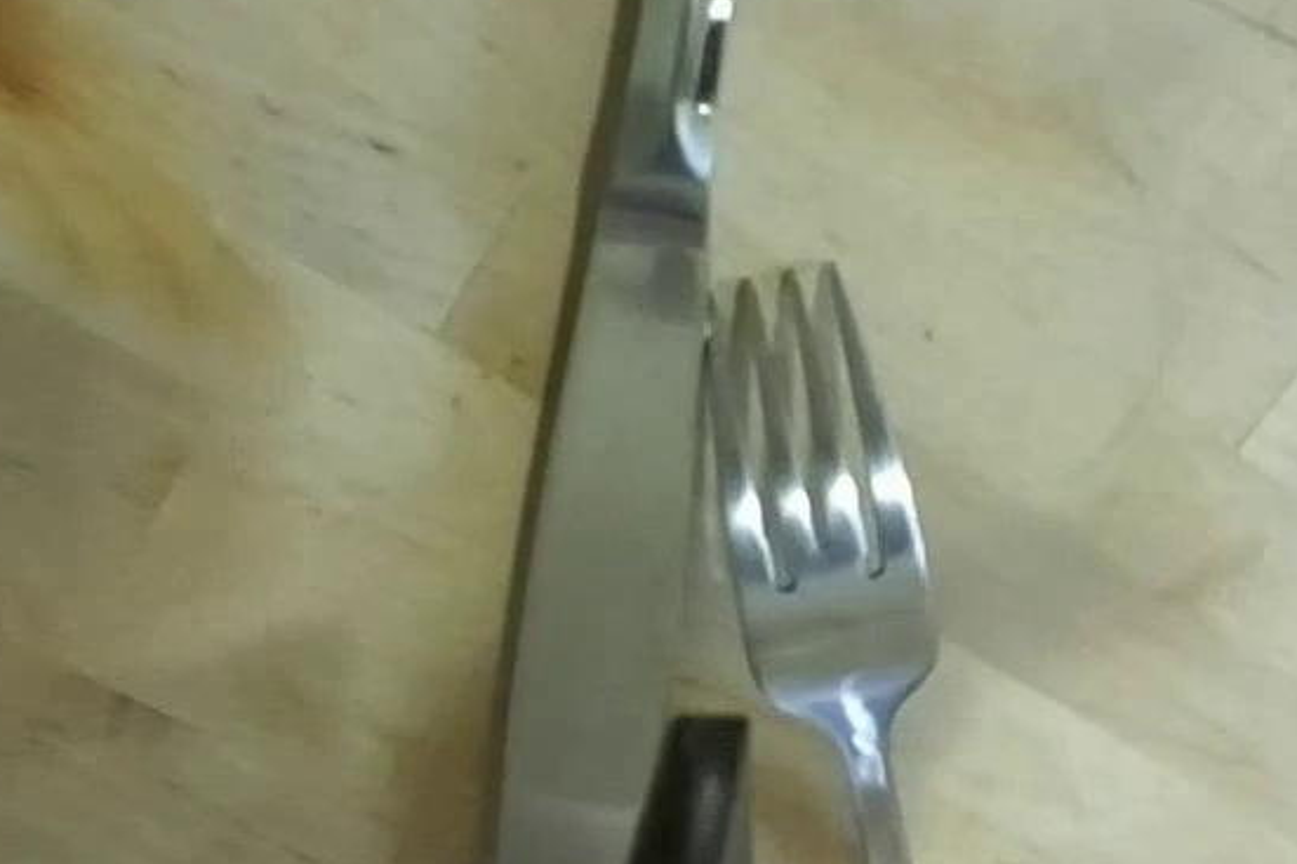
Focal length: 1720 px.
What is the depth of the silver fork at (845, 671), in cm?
25.0
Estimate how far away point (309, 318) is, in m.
0.228
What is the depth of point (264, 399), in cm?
23.2
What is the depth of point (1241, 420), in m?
0.250
